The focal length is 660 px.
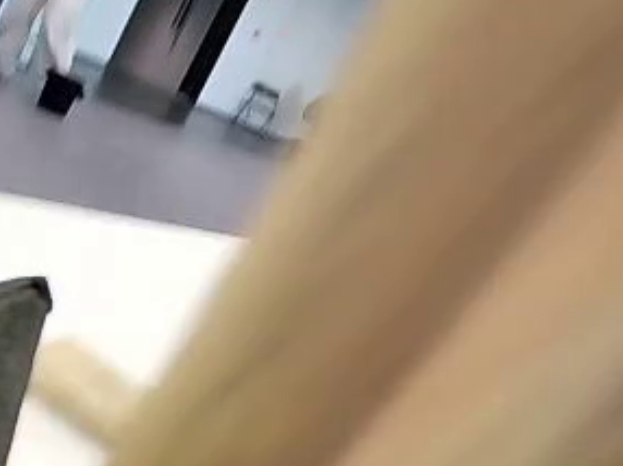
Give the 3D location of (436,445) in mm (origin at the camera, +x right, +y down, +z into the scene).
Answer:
(11, 19, 60)

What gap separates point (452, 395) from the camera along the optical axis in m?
0.060

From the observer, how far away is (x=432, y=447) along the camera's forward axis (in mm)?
60

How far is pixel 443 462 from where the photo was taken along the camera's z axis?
0.059 m

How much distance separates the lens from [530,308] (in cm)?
5.9

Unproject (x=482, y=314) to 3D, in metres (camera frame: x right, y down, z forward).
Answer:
(0.015, 0.007, 0.060)

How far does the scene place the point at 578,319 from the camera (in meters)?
0.058

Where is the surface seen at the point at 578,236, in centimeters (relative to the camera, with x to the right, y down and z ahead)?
(2.3, 0.0, 5.9)

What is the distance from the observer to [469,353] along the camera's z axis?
0.198ft

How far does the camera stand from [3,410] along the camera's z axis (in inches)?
3.17

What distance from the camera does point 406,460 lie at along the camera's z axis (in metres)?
0.061

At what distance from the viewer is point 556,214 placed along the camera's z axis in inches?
2.38
